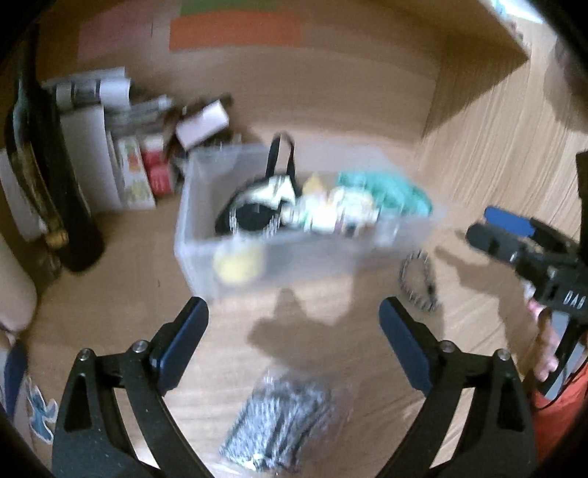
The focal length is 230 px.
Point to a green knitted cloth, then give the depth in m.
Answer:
[386, 191], 0.190 m

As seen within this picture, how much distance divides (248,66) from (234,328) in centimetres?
34.2

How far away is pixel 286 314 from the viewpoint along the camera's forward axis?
0.592 feet

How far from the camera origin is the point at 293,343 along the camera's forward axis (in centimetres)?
16.2

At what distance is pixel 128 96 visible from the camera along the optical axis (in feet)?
0.495

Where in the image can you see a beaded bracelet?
[419,279]

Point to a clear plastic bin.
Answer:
(279, 257)

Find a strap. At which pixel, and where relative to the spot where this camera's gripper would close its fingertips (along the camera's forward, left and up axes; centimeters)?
(272,159), offset (10.0, 2.2, 11.8)

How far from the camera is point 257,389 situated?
131mm

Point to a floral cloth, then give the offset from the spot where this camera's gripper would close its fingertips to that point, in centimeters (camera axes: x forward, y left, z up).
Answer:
[338, 211], offset (-0.1, -2.6, 5.0)

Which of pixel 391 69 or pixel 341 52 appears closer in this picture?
pixel 341 52

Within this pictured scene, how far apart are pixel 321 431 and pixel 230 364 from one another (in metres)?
0.081

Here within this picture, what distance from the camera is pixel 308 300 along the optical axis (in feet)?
0.629

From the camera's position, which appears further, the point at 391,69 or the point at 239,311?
the point at 391,69

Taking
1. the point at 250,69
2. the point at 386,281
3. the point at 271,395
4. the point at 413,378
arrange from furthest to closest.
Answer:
the point at 250,69, the point at 386,281, the point at 271,395, the point at 413,378

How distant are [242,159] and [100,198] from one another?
202 millimetres

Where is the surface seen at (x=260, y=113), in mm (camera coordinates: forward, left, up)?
(321, 53, 200)

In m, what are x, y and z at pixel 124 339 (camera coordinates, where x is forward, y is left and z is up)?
(0.137, 0.144, -0.086)

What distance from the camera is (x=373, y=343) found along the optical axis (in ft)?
0.542

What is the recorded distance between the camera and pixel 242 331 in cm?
16.5

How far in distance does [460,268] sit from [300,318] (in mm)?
224

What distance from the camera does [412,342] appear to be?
0.070 meters
